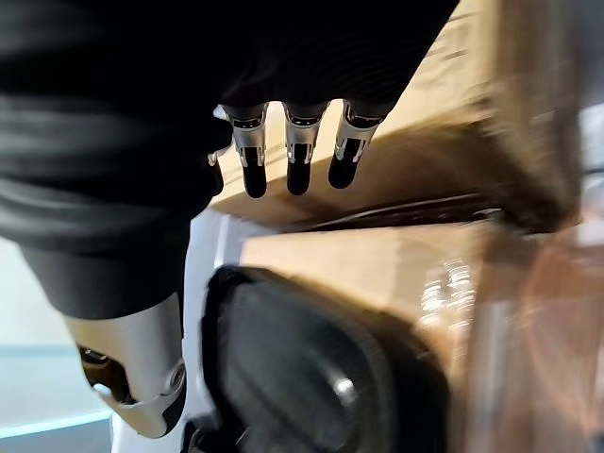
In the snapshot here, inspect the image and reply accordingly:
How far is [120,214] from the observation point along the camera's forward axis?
5.5cm

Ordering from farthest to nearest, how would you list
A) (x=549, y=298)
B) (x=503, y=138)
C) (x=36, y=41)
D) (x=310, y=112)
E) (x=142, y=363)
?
(x=549, y=298)
(x=503, y=138)
(x=310, y=112)
(x=142, y=363)
(x=36, y=41)

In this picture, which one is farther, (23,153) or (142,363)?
(142,363)

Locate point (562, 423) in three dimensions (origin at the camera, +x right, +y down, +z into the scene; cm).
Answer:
(19.6, 13.0, 20.9)

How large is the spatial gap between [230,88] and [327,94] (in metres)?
0.029

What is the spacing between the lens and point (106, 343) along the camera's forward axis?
0.070 metres

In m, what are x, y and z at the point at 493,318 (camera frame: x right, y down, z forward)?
(0.129, 0.049, 0.188)

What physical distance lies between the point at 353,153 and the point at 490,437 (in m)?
0.193

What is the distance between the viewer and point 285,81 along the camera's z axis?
0.071m

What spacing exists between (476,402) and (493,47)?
0.633ft

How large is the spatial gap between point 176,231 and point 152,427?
67 mm

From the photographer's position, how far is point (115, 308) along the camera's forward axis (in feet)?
0.215

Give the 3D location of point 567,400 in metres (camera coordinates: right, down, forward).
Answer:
(0.203, 0.116, 0.213)

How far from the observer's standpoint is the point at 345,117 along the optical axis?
11.9cm

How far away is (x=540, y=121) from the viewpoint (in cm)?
17.1

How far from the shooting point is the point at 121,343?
0.234ft

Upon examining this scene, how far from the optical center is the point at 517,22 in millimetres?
150

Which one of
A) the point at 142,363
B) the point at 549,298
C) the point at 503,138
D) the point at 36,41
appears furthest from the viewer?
the point at 549,298

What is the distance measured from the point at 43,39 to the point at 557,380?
0.311 metres

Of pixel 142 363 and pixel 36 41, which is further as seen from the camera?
pixel 142 363

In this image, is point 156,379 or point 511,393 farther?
point 511,393

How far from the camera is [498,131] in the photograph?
147 millimetres

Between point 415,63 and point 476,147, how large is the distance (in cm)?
10.9
